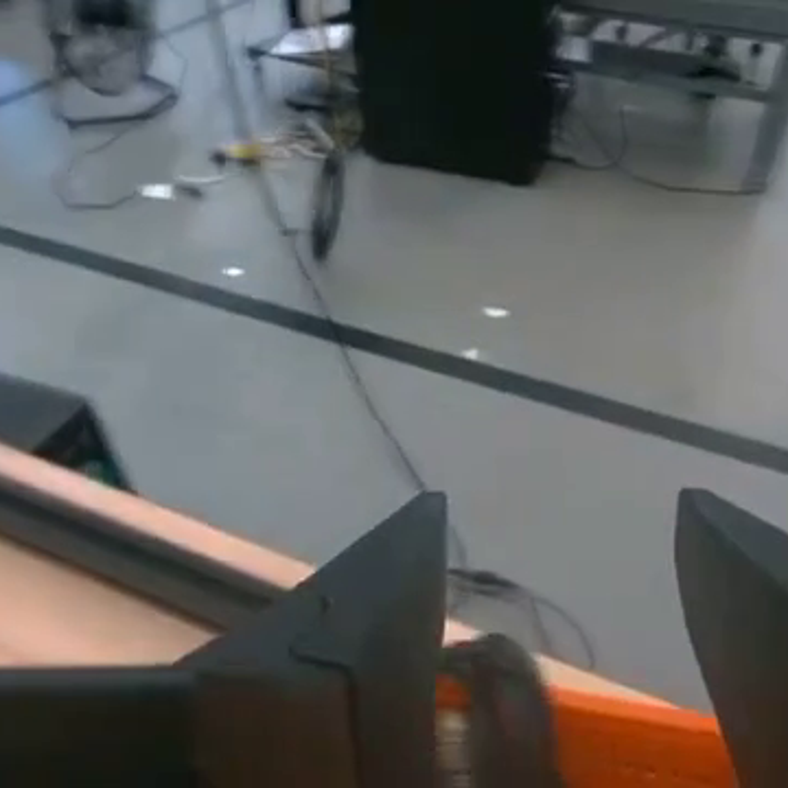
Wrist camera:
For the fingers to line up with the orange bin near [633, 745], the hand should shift 2.5 centimeters to the right.
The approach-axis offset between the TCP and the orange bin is 4.8 centimeters.
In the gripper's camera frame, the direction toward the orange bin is down.
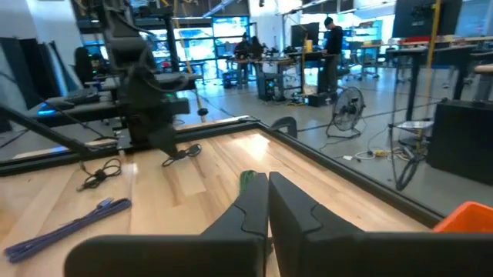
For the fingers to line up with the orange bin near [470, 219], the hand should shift 23.6 centimeters to the right.
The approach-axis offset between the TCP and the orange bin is 12.8 centimeters.
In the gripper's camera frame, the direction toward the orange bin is down.
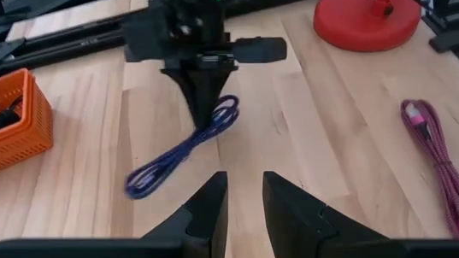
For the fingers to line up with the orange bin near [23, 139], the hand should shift 27.8 centimeters to the left.
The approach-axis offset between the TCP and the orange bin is 24.8 centimeters.
